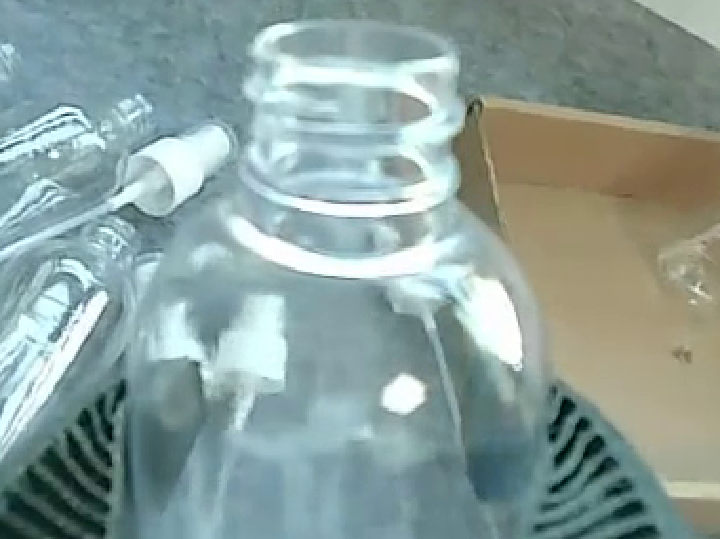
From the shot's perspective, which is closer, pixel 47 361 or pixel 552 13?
pixel 47 361

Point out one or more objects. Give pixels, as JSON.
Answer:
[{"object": "upright uncapped bottle", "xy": [340, 236]}]

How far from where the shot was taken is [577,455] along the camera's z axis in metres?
0.108

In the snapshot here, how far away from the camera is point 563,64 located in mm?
448

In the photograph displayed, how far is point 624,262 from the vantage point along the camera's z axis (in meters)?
0.389

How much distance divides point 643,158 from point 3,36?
0.257m

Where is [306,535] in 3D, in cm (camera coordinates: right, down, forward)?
(-0.6, 2.8, 10.3)

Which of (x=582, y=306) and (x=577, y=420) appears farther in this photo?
(x=582, y=306)

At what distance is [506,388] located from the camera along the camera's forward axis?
105mm

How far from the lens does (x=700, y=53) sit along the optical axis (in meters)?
0.491

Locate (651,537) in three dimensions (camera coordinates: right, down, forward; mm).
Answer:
(28, 25, 94)

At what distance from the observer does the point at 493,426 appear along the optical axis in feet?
0.344

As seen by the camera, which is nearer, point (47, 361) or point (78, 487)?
point (78, 487)

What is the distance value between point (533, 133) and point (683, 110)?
0.131 metres

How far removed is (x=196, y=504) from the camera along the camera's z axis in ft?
0.342

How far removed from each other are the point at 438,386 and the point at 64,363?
0.198m

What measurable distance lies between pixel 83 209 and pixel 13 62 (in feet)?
0.221

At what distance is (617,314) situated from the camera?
373 millimetres
